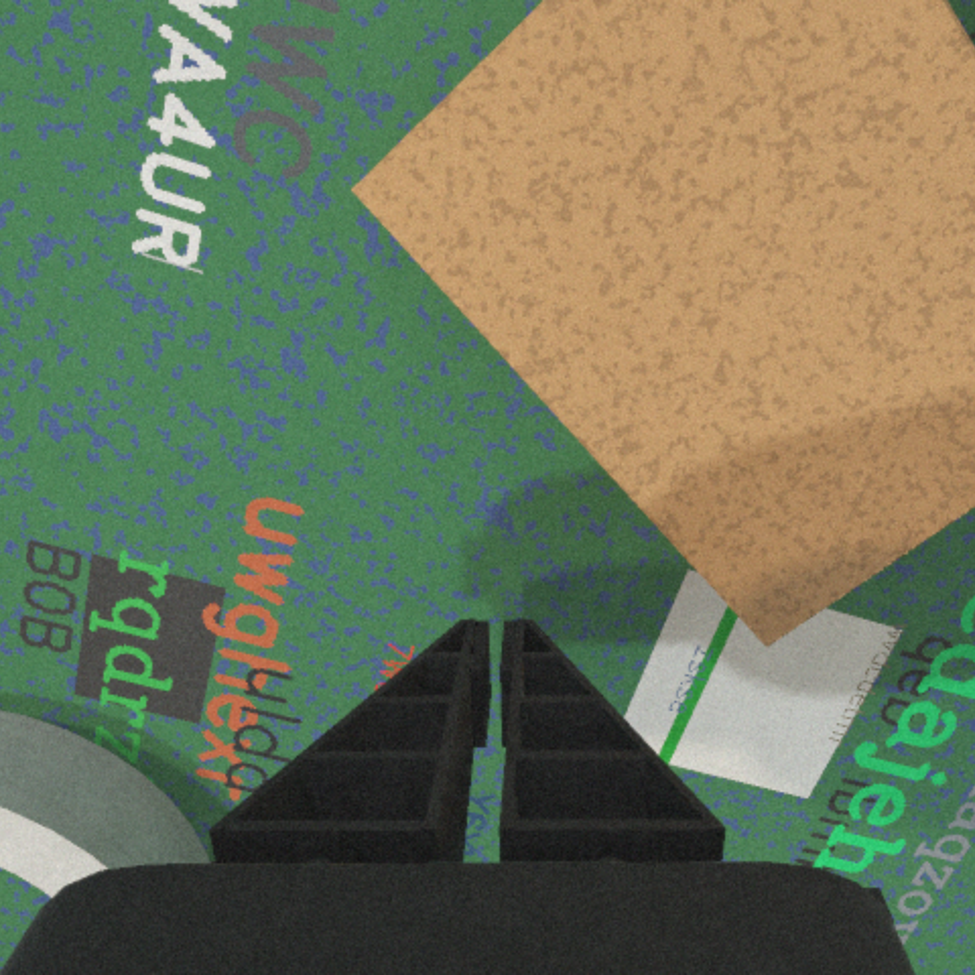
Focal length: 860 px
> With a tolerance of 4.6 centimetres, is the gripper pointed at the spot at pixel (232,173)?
No.
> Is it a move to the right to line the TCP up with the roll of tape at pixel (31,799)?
No.
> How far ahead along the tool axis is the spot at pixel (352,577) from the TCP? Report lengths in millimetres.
17 millimetres.
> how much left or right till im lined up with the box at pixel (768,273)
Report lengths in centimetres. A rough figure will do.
Right 4 centimetres.
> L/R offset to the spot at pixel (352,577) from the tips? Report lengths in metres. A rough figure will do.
Left 0.03 metres.
